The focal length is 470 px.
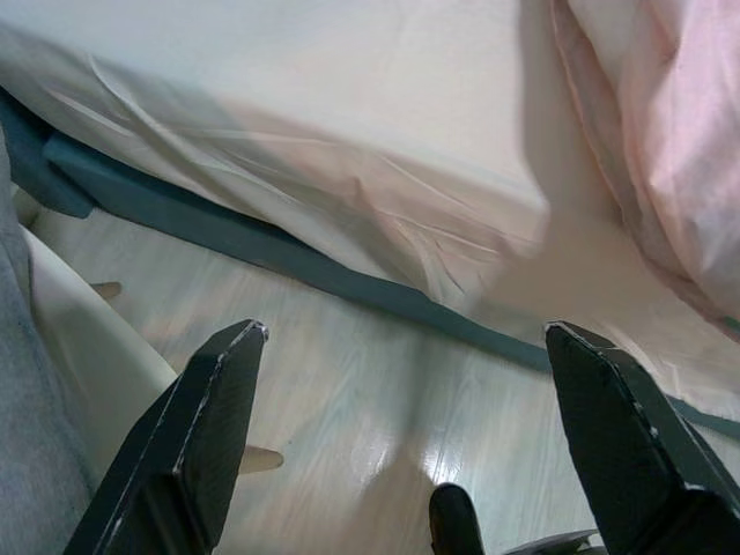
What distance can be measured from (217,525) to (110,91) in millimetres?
449

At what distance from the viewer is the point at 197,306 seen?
73.9 cm

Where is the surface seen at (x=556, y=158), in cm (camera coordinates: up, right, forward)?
(8.7, 13.6, 35.1)

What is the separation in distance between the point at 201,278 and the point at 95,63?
0.40 meters

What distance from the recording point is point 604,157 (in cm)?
34.3

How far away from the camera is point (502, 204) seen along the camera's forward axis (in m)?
0.34

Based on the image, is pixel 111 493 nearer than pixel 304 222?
Yes

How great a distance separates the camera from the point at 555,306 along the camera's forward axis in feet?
1.25

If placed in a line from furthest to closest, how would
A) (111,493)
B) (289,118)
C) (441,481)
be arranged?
(441,481) → (289,118) → (111,493)

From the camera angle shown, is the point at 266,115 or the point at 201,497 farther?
the point at 266,115

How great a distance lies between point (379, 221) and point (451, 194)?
66mm

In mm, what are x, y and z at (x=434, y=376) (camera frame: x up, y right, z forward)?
(-151, 91, 710)

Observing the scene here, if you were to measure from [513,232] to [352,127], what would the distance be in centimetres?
15.0

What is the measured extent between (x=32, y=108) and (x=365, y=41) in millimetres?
347

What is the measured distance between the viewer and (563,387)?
10.3cm

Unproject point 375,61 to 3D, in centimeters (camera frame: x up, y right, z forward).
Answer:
(18.2, 0.1, 40.1)

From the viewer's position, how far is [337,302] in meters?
0.75

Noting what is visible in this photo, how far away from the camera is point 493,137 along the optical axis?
36.4 cm

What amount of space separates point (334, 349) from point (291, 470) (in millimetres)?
179

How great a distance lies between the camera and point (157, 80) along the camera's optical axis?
400mm

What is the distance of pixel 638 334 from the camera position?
36.0 cm

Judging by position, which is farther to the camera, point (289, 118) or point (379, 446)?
point (379, 446)

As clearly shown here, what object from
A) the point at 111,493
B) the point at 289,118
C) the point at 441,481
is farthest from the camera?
the point at 441,481
